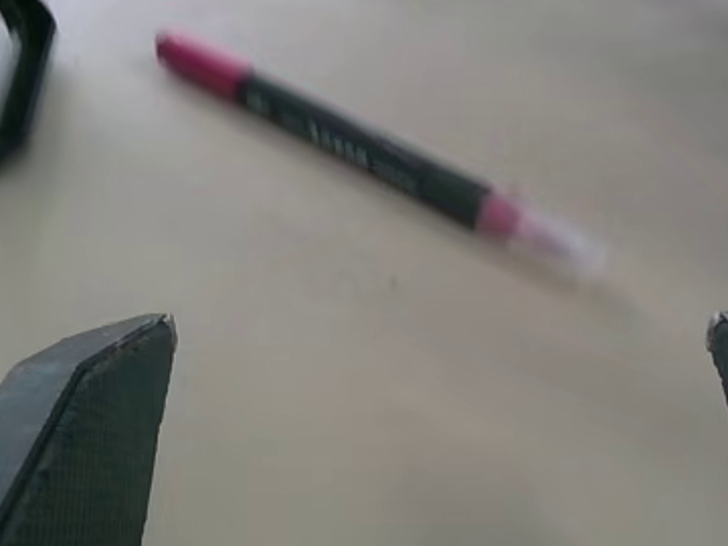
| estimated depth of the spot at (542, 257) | 19.3 cm |
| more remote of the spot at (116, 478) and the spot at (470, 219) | the spot at (470, 219) |
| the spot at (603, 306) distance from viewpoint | 18.2 cm |
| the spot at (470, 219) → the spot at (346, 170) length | 3.6 cm |
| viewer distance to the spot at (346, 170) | 21.0 cm |
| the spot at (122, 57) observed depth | 23.5 cm |
